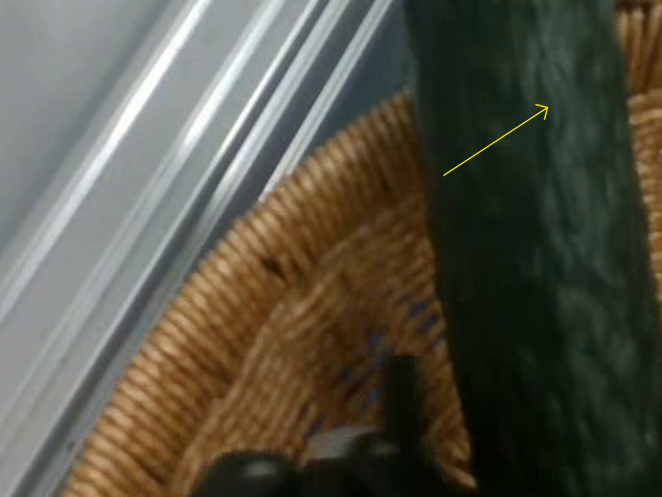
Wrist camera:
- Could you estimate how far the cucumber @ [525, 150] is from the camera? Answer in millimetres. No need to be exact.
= 157
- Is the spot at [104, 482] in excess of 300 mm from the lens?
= no
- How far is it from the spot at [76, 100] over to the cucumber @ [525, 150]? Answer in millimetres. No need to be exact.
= 240
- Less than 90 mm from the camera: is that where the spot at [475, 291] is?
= no
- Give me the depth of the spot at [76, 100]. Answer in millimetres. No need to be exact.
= 363
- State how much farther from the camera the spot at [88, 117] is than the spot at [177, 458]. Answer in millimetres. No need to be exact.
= 145
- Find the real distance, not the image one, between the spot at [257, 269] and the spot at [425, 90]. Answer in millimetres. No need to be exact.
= 73
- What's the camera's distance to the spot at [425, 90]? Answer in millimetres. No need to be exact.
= 166
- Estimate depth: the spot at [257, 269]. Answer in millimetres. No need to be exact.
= 225
